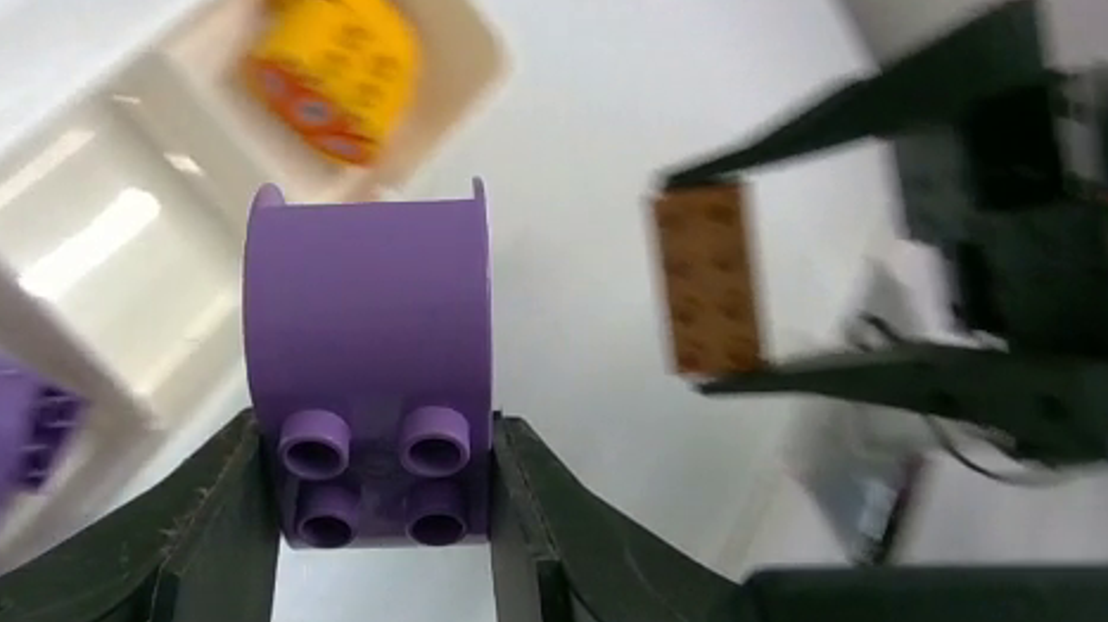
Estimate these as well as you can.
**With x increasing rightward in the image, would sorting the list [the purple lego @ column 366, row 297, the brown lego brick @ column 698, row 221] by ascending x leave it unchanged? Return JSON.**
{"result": "yes"}

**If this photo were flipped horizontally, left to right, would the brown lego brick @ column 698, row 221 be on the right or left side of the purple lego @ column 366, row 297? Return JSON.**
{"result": "left"}

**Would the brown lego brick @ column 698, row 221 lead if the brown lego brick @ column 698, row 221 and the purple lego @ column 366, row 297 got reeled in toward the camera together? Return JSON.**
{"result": "no"}

